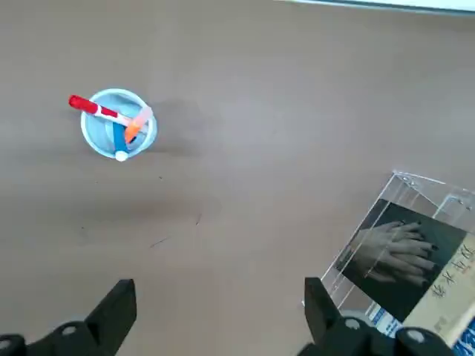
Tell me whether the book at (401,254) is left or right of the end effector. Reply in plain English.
With the gripper as reference, the book at (401,254) sits to the right.

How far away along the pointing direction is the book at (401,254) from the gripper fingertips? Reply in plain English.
Projected onto the approach axis, the distance from the fingertips to the book at (401,254) comes to 301 mm.

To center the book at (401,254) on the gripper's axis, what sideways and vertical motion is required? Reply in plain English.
In the gripper's frame, pointing the fingers straight at the book at (401,254) calls for a shift of 274 mm right and 103 mm down.

